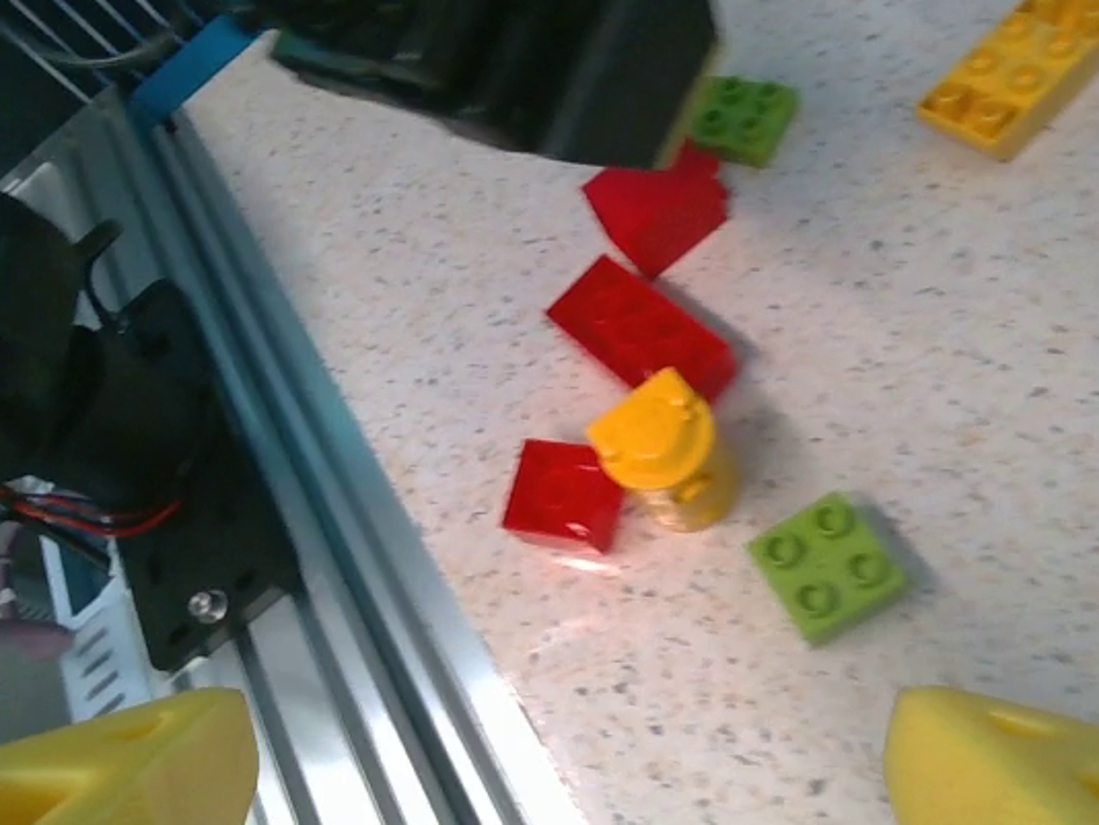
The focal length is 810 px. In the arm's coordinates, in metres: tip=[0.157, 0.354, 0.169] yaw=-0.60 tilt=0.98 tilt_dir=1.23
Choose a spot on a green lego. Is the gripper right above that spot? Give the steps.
Green lego: at (743, 118)
Where the gripper would land: (774, 793)
Gap right in the picture ≈ 0.021 m, after correcting for the viewing angle (in raw pixels, the point is left of the landing spot)
Gap up in the picture ≈ 0.233 m
Picture right, in the arm's axes = (cos(yaw), sin(yaw)) = (cos(-0.60), sin(-0.60)) = (0.825, -0.565)
Picture up, in the arm's axes = (-sin(yaw), cos(yaw)) = (0.565, 0.825)
Move = gap right * picture right + gap up * picture up = 0.021 * (0.825, -0.565) + 0.233 * (0.565, 0.825) = (0.149, 0.180) m
Target = tip + move = (0.157, 0.354) + (0.149, 0.180) = (0.306, 0.534) m
Distance to move = sqrt(0.149^2 + 0.180^2) = 0.234 m
Lined up (within 0.02 m)? 0.234 >= 0.02, so no
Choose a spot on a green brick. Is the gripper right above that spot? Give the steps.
Green brick: at (830, 570)
Where the gripper would land: (774, 793)
Gap right in the picture ≈ 0.025 m
Gap up in the picture ≈ 0.054 m
Picture right, in the arm's axes = (cos(yaw), sin(yaw)) = (cos(-0.60), sin(-0.60)) = (0.825, -0.565)
Picture up, in the arm's axes = (-sin(yaw), cos(yaw)) = (0.565, 0.825)
Move = gap right * picture right + gap up * picture up = 0.025 * (0.825, -0.565) + 0.054 * (0.565, 0.825) = (0.051, 0.030) m
Target = tip + move = (0.157, 0.354) + (0.051, 0.030) = (0.208, 0.384) m
Distance to move = sqrt(0.051^2 + 0.030^2) = 0.059 m
Lined up (within 0.02 m)? 0.059 >= 0.02, so no
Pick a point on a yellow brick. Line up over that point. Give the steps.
Yellow brick: at (1036, 60)
Where the gripper would land: (774, 793)
Gap right in the picture ≈ 0.115 m
Gap up in the picture ≈ 0.213 m
Picture right, in the arm's axes = (cos(yaw), sin(yaw)) = (cos(-0.60), sin(-0.60)) = (0.825, -0.565)
Picture up, in the arm's axes = (-sin(yaw), cos(yaw)) = (0.565, 0.825)
Move = gap right * picture right + gap up * picture up = 0.115 * (0.825, -0.565) + 0.213 * (0.565, 0.825) = (0.215, 0.111) m
Target = tip + move = (0.157, 0.354) + (0.215, 0.111) = (0.372, 0.465) m
Distance to move = sqrt(0.215^2 + 0.111^2) = 0.242 m
Lined up to begin with (within 0.02 m)? 0.242 >= 0.02, so no
